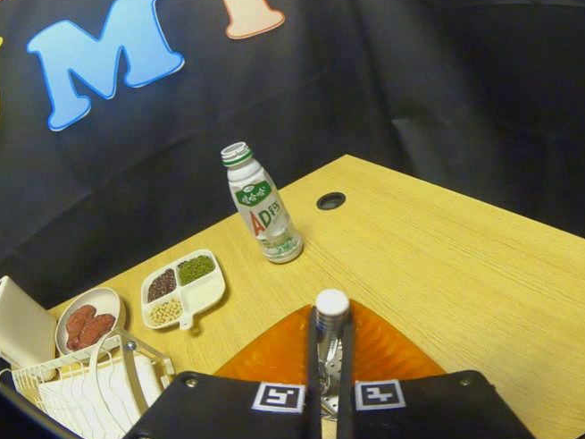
Operator: Could you estimate how much farther the spot at (286, 14) is from the camera than the spot at (449, 273)?
Robot: 32.2 cm
Operator: What's the depth to the spot at (465, 278)?
Robot: 30.3 cm
Operator: What depth does the camera see the spot at (158, 281) at?
Robot: 49.5 cm
Operator: Tell me: the spot at (438, 251) or the spot at (550, 306), which is nearer the camera?
Robot: the spot at (550, 306)
Operator: Could you work out the distance between the spot at (438, 251) and the spot at (102, 228)?
Robot: 73.3 cm
Operator: From where this photo was taken, how far away is the spot at (102, 228)?
Robot: 63.0 cm
